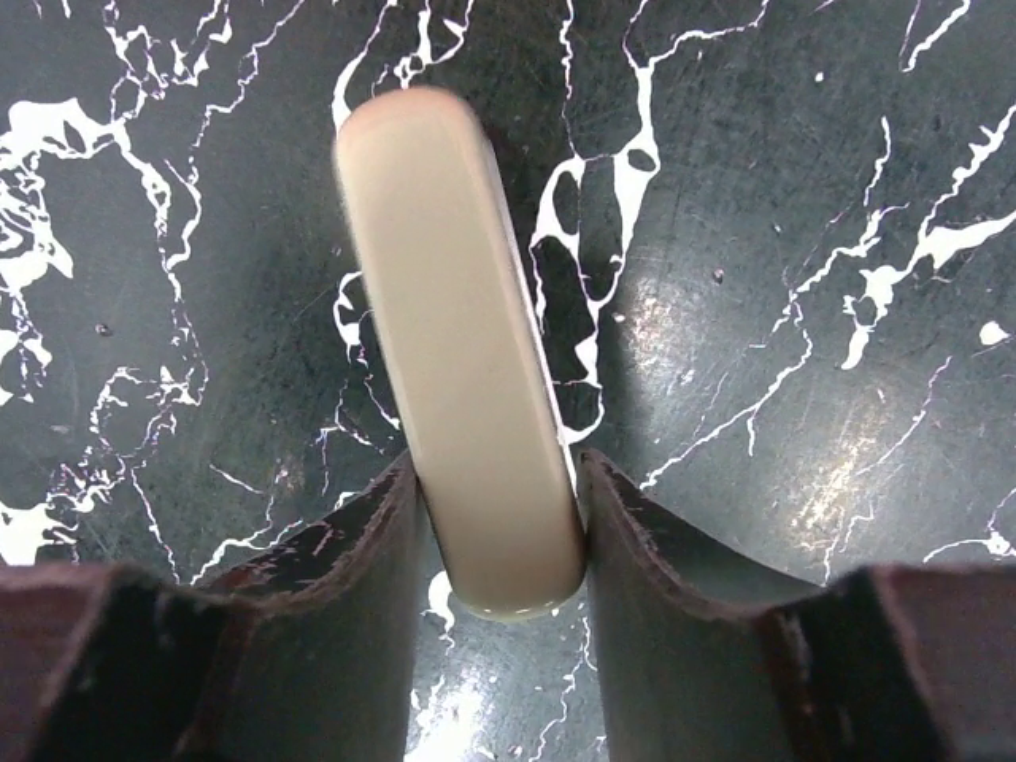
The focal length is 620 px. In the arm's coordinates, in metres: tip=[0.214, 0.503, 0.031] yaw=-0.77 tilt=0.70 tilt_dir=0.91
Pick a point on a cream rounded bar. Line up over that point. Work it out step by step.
Cream rounded bar: at (421, 189)
Spot straight below the gripper: (506, 468)
Error right in the picture ~ -0.014 m
Error up in the picture ~ 0.062 m
Picture right, in the arm's axes = (cos(yaw), sin(yaw)) = (cos(-0.77), sin(-0.77)) = (0.718, -0.696)
Picture up, in the arm's axes = (-sin(yaw), cos(yaw)) = (0.696, 0.718)
Move = error right * picture right + error up * picture up = -0.014 * (0.718, -0.696) + 0.062 * (0.696, 0.718) = (0.033, 0.054) m
Goal = tip + move = (0.214, 0.503) + (0.033, 0.054) = (0.247, 0.557) m
Length of the move = sqrt(0.033**2 + 0.054**2) = 0.063 m
Lined up to begin with (within 0.02 m)? 0.063 >= 0.02, so no
